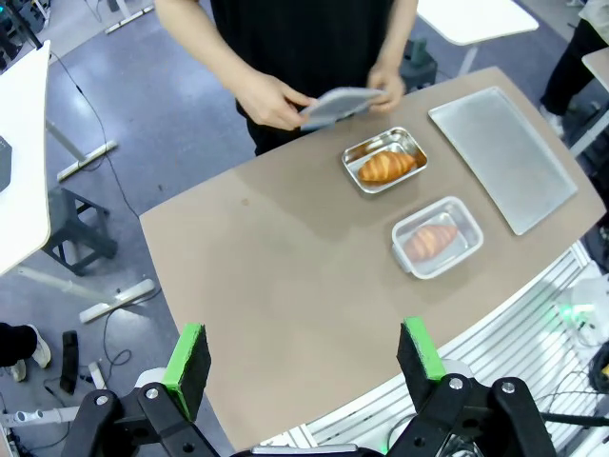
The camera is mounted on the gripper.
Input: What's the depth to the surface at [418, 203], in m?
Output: Maybe 0.782 metres.
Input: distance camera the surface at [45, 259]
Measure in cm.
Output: That's 171.0 centimetres.
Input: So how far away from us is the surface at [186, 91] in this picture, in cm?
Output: Estimated at 204.5 centimetres.
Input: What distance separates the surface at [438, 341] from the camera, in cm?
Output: I'd estimate 67.4 centimetres.
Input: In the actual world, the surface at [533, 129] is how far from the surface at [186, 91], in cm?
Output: Best guess: 199.0 centimetres.
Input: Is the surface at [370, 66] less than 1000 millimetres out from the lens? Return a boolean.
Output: true
